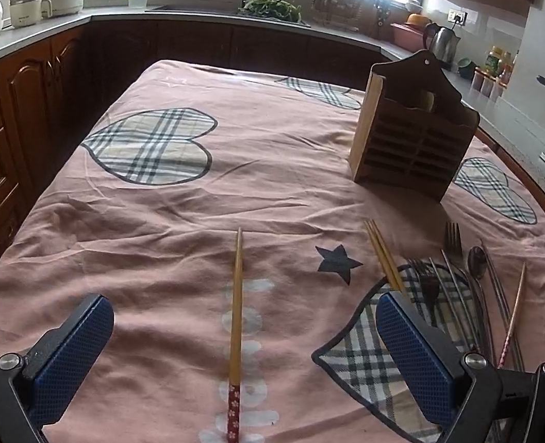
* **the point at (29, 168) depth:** 95.2 cm
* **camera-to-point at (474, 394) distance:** 5.7 cm
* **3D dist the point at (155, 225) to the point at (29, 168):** 108.7 cm
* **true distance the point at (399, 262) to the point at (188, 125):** 33.1 cm
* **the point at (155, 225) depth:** 27.5 cm
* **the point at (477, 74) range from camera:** 107.0 cm
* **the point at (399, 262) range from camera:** 30.4 cm
